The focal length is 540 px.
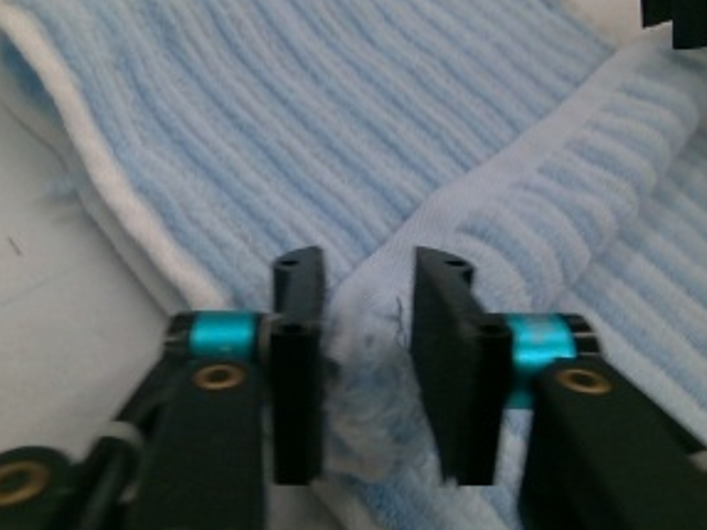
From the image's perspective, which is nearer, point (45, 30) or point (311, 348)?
point (311, 348)

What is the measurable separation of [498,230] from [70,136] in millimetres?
104

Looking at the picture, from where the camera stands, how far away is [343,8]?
0.197 m

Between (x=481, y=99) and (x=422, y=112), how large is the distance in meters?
0.029

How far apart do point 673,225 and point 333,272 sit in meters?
0.149

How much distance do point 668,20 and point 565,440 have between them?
253 millimetres

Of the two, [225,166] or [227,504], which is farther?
[225,166]

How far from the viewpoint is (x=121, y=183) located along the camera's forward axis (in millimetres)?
110

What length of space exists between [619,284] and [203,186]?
0.132 m

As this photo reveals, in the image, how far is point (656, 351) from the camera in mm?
162

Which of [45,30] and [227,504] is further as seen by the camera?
[45,30]

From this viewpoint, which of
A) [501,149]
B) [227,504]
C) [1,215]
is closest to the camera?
[227,504]

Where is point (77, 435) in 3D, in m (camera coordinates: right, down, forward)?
(-0.053, 0.033, 0.098)

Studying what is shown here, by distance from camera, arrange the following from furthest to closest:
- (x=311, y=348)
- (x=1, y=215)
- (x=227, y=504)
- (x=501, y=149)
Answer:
(x=501, y=149)
(x=1, y=215)
(x=311, y=348)
(x=227, y=504)

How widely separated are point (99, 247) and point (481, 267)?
0.290 ft

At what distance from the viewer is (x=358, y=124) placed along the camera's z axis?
0.170 m

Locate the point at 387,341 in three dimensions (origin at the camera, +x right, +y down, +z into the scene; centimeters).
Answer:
(0.6, 1.4, 9.7)

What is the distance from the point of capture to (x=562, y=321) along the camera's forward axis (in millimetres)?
81

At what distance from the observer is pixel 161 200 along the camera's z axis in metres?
0.112

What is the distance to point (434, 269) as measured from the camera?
0.307ft

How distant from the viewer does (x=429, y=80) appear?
0.194 m

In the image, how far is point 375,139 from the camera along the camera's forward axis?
0.554 ft

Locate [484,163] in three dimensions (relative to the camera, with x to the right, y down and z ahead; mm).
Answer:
(41, -32, 172)
